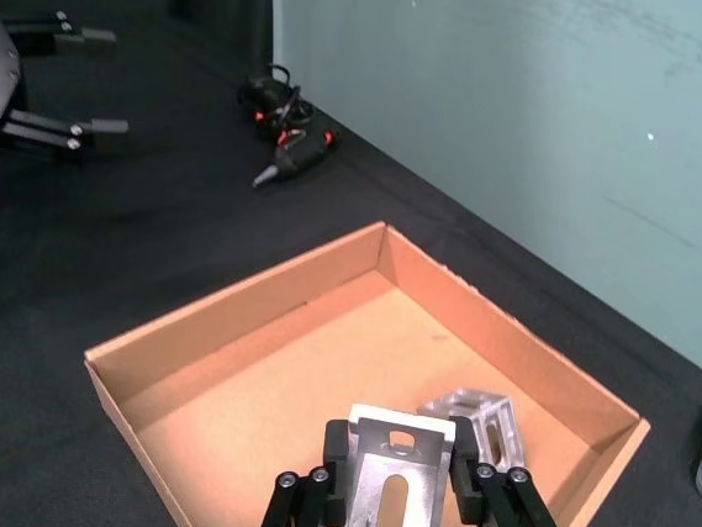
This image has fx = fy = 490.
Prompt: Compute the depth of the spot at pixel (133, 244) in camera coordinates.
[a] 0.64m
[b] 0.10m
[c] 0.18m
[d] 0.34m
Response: d

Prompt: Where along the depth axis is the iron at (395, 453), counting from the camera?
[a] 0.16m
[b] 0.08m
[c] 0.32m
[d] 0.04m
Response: a

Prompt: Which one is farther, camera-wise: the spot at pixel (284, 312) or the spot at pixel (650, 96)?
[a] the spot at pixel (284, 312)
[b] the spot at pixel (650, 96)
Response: b

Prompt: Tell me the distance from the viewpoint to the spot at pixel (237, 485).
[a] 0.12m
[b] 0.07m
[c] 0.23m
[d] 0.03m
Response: c

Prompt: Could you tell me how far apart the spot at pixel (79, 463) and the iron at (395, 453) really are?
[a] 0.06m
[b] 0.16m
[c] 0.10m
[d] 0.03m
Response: b

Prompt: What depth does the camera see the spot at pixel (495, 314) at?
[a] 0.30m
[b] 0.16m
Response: a

